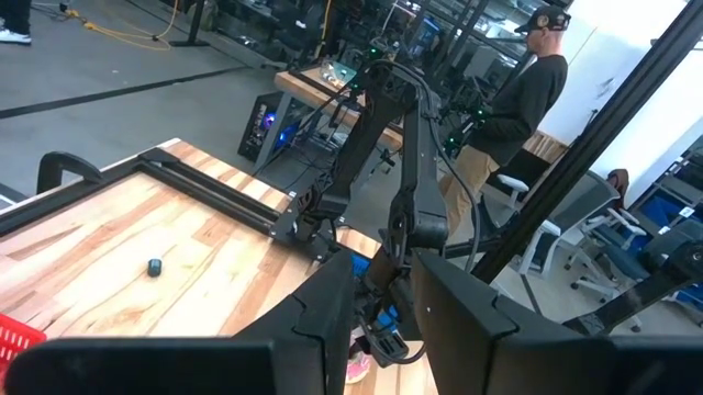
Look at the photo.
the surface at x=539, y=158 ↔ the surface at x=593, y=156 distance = 503 cm
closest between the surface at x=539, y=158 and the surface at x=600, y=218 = The surface at x=600, y=218
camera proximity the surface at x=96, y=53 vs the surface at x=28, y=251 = The surface at x=28, y=251
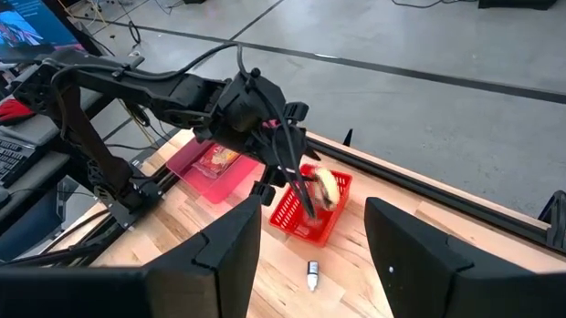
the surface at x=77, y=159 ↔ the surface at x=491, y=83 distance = 221 cm
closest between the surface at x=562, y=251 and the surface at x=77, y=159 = The surface at x=562, y=251
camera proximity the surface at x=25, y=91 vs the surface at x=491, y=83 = The surface at x=25, y=91
